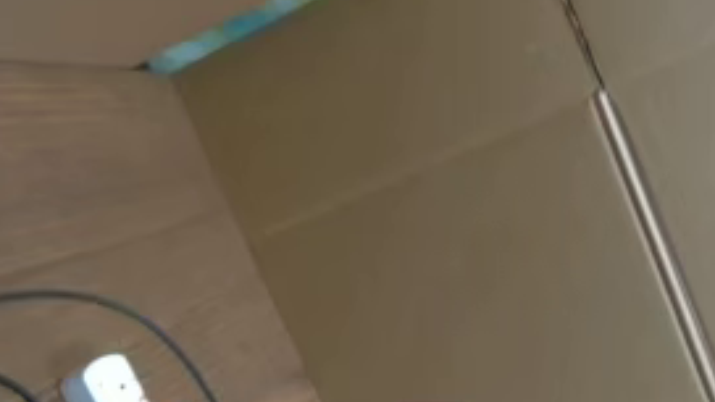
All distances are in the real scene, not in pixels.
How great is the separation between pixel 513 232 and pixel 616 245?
112 millimetres

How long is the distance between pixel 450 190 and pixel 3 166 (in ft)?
1.488

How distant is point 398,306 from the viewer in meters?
0.982

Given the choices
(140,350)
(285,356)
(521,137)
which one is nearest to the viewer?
(140,350)

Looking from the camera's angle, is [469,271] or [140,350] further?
[469,271]

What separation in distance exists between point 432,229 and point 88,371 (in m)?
0.438

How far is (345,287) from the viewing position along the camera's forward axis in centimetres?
99.8

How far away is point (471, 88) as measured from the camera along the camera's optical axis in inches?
36.70

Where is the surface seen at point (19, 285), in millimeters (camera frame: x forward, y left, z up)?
(655, 249, -64)

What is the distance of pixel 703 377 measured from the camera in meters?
0.899

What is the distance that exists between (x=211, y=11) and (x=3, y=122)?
0.248 m

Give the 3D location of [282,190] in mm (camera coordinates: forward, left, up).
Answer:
(1006, 84, 9)

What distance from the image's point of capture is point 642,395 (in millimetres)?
919

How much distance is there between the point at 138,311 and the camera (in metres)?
0.771

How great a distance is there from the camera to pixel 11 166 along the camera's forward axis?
0.708 metres

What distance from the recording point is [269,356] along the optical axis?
95.6cm

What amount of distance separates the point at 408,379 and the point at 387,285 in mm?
115

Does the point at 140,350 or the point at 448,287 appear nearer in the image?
the point at 140,350

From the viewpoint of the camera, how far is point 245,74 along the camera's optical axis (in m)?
0.999

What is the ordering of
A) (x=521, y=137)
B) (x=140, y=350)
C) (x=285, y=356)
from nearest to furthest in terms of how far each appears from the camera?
(x=140, y=350)
(x=521, y=137)
(x=285, y=356)

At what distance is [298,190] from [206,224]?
0.371ft

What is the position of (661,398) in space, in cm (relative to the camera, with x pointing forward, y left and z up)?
(91.4, -34.1, -22.0)
